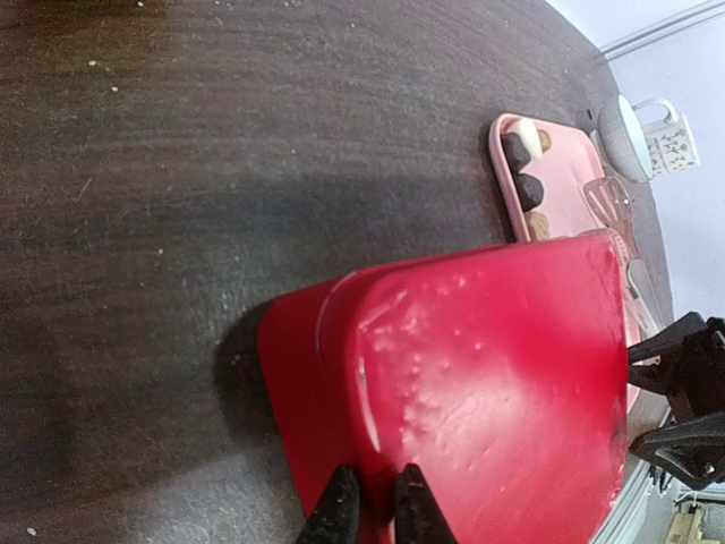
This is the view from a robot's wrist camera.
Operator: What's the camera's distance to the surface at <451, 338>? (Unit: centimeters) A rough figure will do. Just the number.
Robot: 11
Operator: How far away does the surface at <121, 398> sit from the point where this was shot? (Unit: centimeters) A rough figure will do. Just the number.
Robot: 11
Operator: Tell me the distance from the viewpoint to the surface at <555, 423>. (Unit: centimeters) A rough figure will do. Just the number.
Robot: 14
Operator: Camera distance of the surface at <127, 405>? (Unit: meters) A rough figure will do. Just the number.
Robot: 0.11
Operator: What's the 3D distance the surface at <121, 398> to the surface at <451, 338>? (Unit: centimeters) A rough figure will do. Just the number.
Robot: 11
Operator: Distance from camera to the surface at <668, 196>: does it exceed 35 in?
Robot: no
